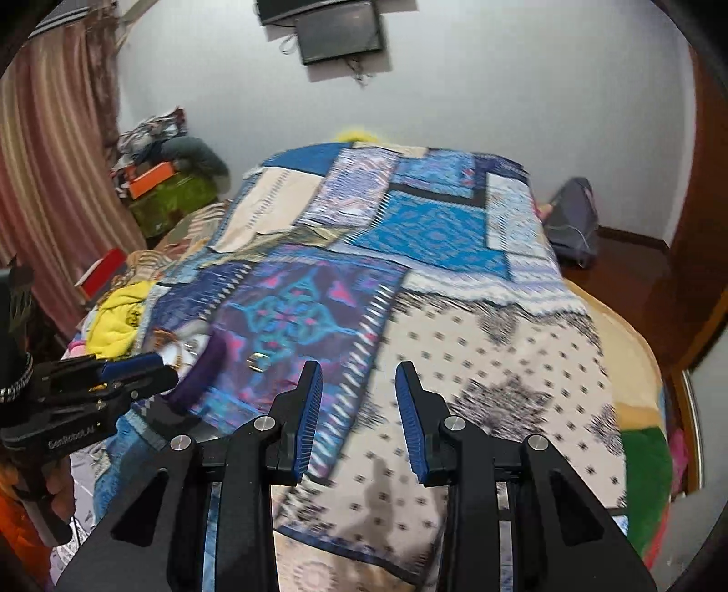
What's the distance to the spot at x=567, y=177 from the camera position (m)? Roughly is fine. 1.06 m
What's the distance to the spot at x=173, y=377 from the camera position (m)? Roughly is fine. 0.16 m
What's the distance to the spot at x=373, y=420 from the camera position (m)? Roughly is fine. 0.22 m
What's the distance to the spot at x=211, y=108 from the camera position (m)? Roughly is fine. 1.25 m
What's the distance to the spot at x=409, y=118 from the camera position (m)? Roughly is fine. 1.14 m
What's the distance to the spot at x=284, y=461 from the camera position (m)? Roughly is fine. 0.07 m
